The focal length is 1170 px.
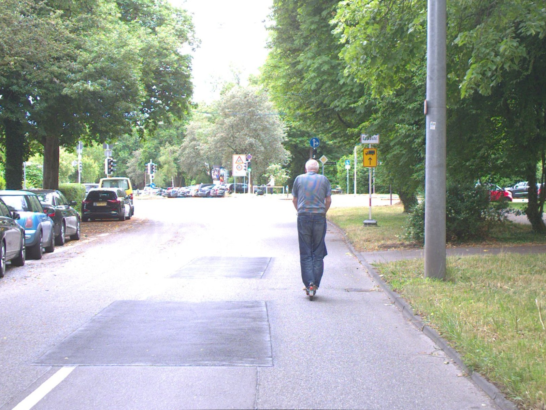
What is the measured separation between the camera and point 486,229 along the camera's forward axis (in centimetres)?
2742

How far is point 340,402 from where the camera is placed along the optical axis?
8326 mm

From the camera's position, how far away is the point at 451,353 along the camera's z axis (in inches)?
426

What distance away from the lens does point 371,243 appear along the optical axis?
29.6 meters

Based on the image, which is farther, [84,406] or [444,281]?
[444,281]

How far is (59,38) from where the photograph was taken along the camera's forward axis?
30.5m

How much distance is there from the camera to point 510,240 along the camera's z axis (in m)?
27.7

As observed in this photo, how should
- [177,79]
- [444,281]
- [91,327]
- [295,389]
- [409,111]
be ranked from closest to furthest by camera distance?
1. [295,389]
2. [91,327]
3. [444,281]
4. [409,111]
5. [177,79]

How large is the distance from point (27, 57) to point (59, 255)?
28.6 ft

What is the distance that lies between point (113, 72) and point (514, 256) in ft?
63.5

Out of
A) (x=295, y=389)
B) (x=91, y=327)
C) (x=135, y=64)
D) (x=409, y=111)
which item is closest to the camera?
(x=295, y=389)

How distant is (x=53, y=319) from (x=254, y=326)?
243 centimetres

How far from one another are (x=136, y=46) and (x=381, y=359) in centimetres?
2809

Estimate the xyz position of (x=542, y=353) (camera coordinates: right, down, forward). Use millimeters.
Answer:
(2186, 1192, 9507)

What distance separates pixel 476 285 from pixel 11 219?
821cm

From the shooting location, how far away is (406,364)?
1026 cm

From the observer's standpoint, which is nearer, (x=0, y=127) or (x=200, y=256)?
(x=200, y=256)

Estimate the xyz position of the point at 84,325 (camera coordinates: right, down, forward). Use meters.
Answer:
(-2.09, 1.32, 12.90)

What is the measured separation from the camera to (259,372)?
31.9 ft

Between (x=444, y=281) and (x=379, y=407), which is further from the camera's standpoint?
(x=444, y=281)

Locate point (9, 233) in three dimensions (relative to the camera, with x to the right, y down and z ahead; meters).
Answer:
(-4.19, 0.46, 18.57)

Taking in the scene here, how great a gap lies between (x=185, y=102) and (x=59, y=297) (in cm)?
3406

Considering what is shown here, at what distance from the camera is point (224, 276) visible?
19.7m
